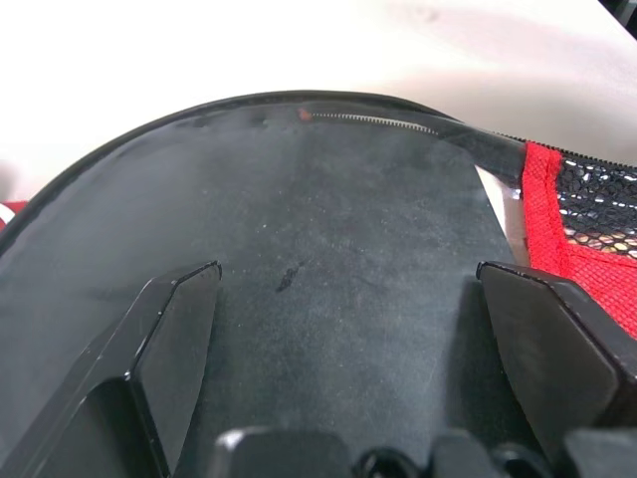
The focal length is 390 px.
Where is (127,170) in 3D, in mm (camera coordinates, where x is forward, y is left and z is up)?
(136, 67, 25)

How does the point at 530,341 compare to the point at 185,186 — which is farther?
the point at 185,186

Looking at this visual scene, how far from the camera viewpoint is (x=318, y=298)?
0.352 ft

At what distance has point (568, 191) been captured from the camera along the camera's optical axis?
130 millimetres

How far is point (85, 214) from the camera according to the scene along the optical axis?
126 millimetres

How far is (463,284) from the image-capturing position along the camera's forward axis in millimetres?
108

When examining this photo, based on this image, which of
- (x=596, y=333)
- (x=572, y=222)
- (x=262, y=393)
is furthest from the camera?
(x=572, y=222)

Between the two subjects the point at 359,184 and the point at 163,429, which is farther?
the point at 359,184

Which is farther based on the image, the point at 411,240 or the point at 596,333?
the point at 411,240

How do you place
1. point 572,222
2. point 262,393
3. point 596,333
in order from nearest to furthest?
1. point 596,333
2. point 262,393
3. point 572,222

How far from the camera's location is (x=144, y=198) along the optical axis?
130mm

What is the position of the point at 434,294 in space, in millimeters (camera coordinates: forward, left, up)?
(106, -31, -14)

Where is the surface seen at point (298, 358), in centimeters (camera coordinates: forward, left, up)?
(9.7, 0.5, -2.9)

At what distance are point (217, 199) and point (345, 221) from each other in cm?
4.3

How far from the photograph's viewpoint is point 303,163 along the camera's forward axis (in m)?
0.138

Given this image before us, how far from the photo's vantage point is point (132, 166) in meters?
0.137

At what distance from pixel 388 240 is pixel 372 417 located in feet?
0.166

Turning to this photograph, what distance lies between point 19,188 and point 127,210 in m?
0.073

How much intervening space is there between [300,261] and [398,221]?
0.033 meters

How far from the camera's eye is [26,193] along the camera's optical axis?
160 millimetres

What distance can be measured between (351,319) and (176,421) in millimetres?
49

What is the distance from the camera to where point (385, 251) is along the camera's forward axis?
0.116 metres

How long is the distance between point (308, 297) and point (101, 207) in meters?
0.076
